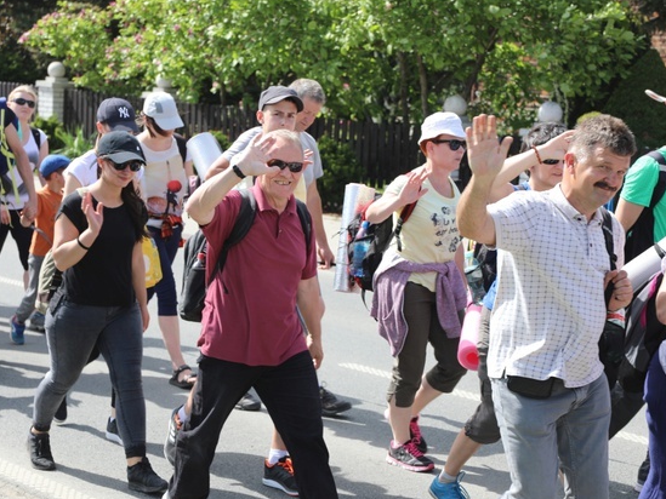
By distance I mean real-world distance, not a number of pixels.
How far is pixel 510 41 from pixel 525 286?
45.7 ft

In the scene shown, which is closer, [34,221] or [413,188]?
[413,188]

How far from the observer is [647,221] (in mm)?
6232

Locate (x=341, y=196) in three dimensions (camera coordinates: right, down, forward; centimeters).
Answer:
(13, -80, 1807)

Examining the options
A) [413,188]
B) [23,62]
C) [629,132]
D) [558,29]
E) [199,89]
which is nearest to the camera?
[629,132]

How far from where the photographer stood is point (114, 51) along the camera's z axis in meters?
23.6

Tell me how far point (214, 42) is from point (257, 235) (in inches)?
573

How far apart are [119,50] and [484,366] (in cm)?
1902

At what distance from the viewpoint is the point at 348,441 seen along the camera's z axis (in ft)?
22.4

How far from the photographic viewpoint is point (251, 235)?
194 inches

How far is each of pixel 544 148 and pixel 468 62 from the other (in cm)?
1402

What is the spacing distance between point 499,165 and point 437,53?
43.1ft

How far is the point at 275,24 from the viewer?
1823cm

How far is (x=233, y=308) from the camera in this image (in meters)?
4.99

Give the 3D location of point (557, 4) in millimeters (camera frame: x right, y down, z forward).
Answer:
(3088, -3383, 16554)

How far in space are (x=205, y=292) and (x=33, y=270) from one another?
3.99m

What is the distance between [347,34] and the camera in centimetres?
1685

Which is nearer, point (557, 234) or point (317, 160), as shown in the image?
point (557, 234)

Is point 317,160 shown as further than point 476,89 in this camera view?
No

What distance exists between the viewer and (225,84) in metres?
21.1

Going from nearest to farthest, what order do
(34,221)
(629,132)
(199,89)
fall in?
(629,132)
(34,221)
(199,89)

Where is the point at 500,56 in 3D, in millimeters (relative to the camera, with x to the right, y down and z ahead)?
(2542, -2941, 18235)

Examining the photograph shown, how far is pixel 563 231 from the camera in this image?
4.23 metres
